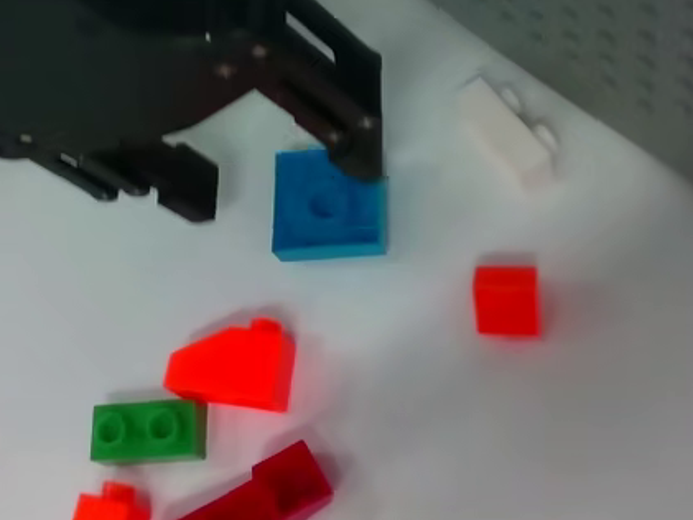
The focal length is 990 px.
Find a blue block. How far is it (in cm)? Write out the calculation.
Position in the image: (328, 204)
Opposite edges: (274, 204), (386, 204)
Size in pixels = 386 - 274 = 112 px
Actual size: about 3.3 cm
Distance from the camera = focal length * actual size / size in pixels = 990 * 3.3 / 112 = 29.2 cm
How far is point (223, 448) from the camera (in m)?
0.279
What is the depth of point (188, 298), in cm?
30.2
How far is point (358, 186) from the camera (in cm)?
28.5
